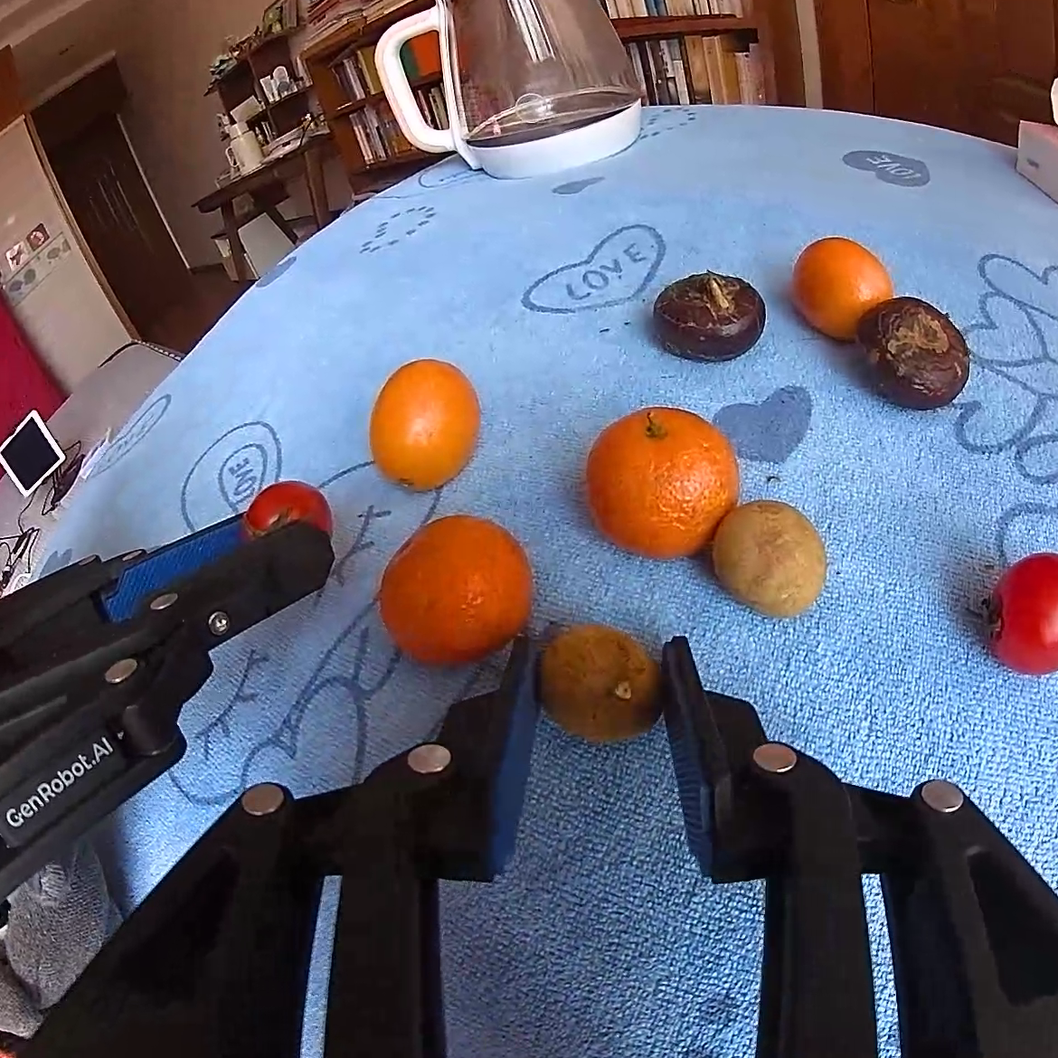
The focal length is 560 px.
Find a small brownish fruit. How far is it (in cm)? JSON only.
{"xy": [600, 684], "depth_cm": 11.0}
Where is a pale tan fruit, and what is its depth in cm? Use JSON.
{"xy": [770, 559], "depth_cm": 11.7}
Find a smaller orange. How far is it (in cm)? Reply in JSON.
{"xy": [840, 286], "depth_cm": 16.8}
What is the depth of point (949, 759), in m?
0.098
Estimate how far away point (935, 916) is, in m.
0.045
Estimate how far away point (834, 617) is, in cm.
12.6
